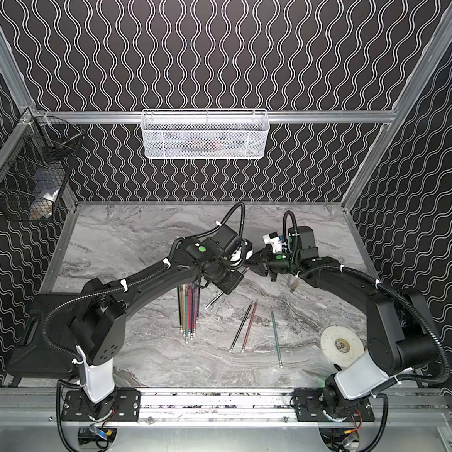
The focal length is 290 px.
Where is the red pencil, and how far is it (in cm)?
(256, 303), 94.9 cm
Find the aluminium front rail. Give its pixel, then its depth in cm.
(30, 408), 77.8 cm
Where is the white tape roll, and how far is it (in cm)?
(340, 344), 86.3 cm
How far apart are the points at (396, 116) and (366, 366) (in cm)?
80.6
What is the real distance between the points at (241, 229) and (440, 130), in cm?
61.7
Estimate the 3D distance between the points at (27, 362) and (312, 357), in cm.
79.7
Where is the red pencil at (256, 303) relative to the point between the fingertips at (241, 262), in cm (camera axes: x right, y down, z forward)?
6.1, 14.1, 6.2
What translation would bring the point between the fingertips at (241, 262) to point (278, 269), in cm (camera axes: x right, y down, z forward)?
9.0, 0.9, -8.7
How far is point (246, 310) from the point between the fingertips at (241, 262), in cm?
16.6
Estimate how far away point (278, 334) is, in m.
0.885
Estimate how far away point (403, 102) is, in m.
0.901
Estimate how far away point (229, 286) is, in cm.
73.3
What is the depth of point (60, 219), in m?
1.195
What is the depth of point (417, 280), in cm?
87.1
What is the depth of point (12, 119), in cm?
87.8
